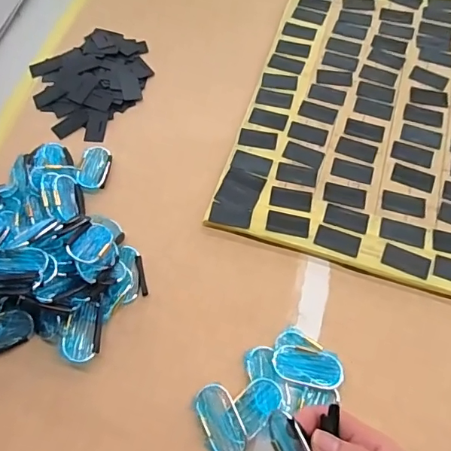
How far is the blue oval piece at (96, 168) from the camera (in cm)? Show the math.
Endpoints: (101, 145), (86, 191)
True span ≈ 5.5 cm
Span in the image = sqrt((101 - 86)^2 + (191 - 145)^2) = 48 px
Focal length ≈ 470 px
Distance = focal length * true span / span in the image = 470 * 5.5 / 48 = 53.9 cm
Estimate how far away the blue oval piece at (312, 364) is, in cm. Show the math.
Endpoints: (272, 363), (343, 371)
True span ≈ 6.2 cm
Span in the image = sqrt((343 - 272)^2 + (371 - 363)^2) = 71 px
Distance = focal length * true span / span in the image = 470 * 6.2 / 71 = 41.0 cm
